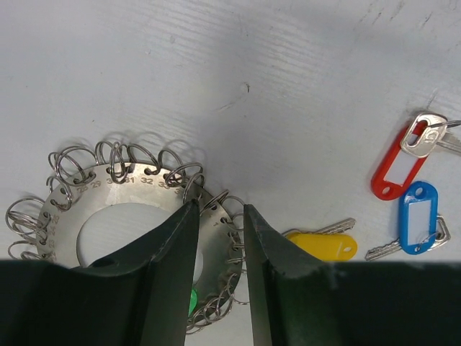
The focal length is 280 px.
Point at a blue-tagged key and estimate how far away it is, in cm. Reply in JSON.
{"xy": [418, 202], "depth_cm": 17.0}
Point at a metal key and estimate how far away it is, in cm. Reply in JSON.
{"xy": [378, 252], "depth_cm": 18.8}
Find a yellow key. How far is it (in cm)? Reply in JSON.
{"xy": [332, 246], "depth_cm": 18.5}
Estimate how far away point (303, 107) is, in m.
0.15
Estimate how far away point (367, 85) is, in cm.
14.6
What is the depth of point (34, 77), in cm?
15.0
